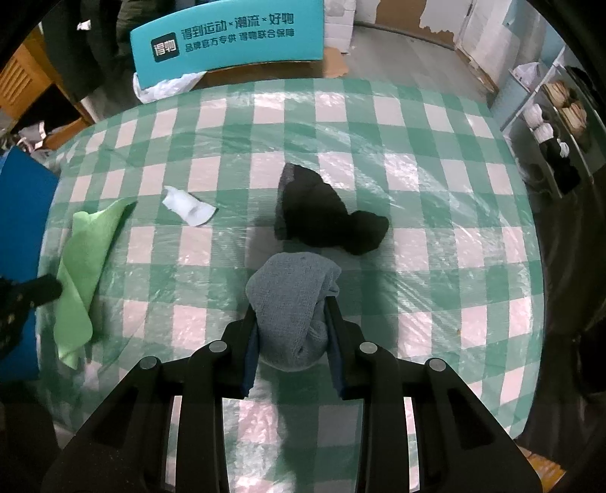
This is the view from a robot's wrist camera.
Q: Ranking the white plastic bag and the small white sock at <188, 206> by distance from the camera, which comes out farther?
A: the white plastic bag
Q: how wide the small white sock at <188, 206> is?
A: 21 millimeters
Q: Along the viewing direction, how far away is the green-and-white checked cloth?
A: 175 millimeters
